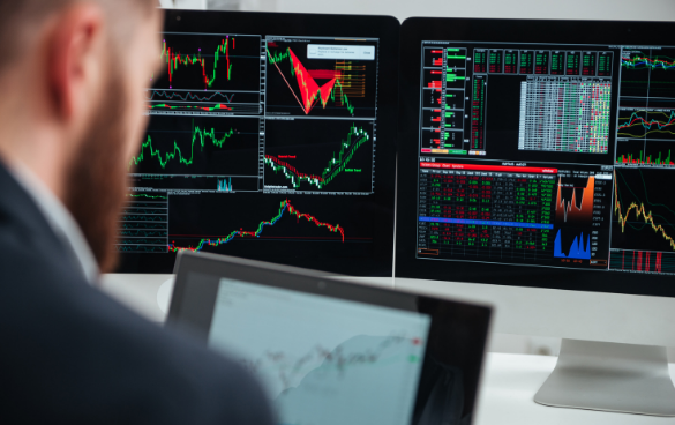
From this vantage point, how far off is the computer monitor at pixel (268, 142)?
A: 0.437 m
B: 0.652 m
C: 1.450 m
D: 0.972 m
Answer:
D: 0.972 m
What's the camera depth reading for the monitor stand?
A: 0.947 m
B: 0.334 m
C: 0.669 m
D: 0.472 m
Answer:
A: 0.947 m
